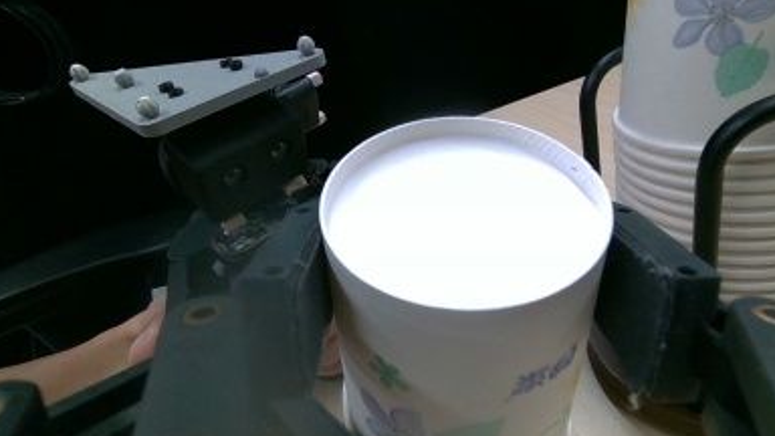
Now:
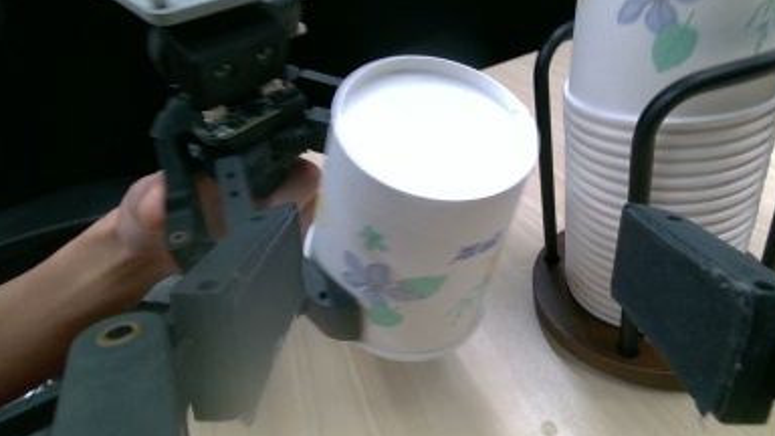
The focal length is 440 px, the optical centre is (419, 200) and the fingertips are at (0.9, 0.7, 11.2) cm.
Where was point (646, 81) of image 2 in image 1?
[711, 107]
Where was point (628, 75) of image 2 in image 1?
[688, 101]
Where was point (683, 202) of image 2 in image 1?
[760, 239]
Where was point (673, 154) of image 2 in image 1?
[745, 186]
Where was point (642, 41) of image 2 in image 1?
[704, 64]
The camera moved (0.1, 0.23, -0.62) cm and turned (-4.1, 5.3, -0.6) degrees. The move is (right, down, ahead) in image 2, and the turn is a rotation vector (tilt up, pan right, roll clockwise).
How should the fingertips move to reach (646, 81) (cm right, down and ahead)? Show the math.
In image 1: (711, 107)
Lens distortion: small
Corrected for the turn = (711, 107) rotated by (4.1, -5.3, 0.6) degrees = (661, 82)
Shift in x = 661 - 646 = 15 px
Pixels from centre = 661 - 419 = 242 px
Depth = (focal length * move right - pixels from centre * move ahead) / shift = (440 * 0.1 - 242 * (-0.62)) / 15 = (44 - (-150.04)) / 15 = 194.04 / 15 = 12.9 cm
Right of the camera = (x - centre x) * depth / focal length = (646 - 419) * 12.9 / 440 = 6.7 cm
Down from the camera = (y - centre y) * depth / focal length = (81 - 200) * 12.9 / 440 = -3.5 cm
From the fingertips = (right, down, depth) - fingertips = (6.7, -3.5, 12.9) - (0.9, 0.7, 11.2) = (5.8, -4.2, 1.7) cm
Between the fingers? no
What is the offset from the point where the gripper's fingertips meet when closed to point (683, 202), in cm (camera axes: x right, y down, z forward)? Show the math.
In image 1: (760, 239)
Lens distortion: small, but there's too little parallax to triangulate reliably
Depth ~ 15.1 cm
Right of the camera = (x - centre x) * depth / focal length = (683 - 419) * 15.1 / 440 = 9.1 cm
Down from the camera = (y - centre y) * depth / focal length = (202 - 200) * 15.1 / 440 = 0.1 cm
From the fingertips = (right, down, depth) - fingertips = (9.1, 0.1, 15.1) - (0.9, 0.7, 11.2) = (8.2, -0.6, 3.9) cm
Between the fingers? no
